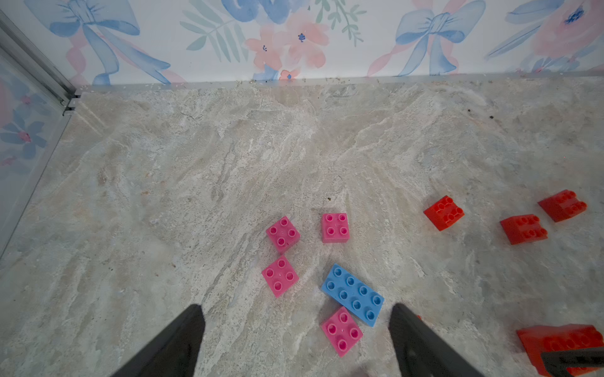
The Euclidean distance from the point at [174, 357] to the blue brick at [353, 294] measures 0.20 meters.
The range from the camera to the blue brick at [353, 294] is 0.23 meters.
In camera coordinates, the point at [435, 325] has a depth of 0.24 meters.
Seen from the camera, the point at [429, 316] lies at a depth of 0.24 meters.
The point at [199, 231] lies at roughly 0.28 meters from the camera.
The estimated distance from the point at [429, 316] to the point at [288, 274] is 0.17 meters.
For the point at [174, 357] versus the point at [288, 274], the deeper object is the point at [288, 274].
